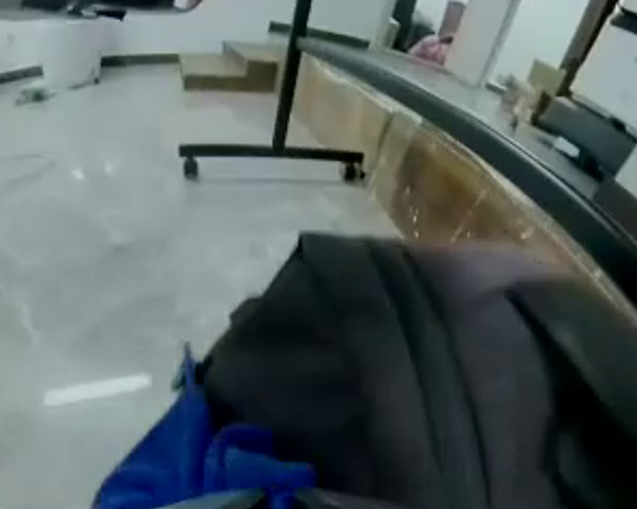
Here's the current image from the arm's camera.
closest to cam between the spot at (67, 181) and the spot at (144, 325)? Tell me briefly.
Should be the spot at (144, 325).
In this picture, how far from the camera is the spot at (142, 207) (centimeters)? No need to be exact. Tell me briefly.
Approximately 75cm.
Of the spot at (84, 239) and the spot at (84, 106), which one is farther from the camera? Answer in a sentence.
The spot at (84, 106) is further.
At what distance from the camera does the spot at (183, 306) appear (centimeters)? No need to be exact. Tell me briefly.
Approximately 54cm.
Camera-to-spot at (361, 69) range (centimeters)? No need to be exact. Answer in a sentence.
It's 54cm away.
